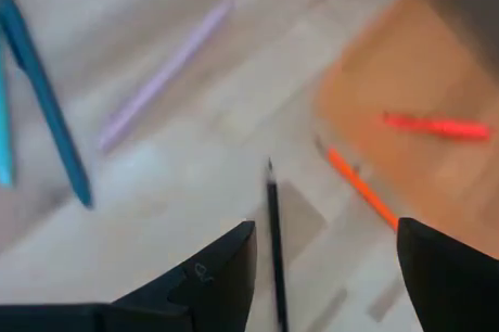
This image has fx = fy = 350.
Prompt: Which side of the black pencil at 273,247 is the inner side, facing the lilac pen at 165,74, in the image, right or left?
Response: left

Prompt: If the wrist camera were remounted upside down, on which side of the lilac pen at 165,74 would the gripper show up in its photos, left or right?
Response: left

